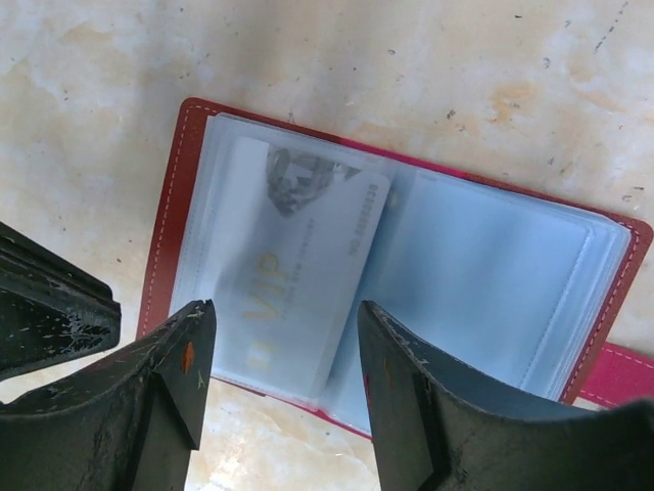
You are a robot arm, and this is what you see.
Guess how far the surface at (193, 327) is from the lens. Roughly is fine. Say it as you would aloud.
eleven centimetres
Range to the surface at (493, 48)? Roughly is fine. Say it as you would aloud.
fourteen centimetres
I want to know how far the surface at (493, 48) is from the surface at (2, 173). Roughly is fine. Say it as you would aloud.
twenty centimetres
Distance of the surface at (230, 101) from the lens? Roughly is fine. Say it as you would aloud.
sixteen centimetres
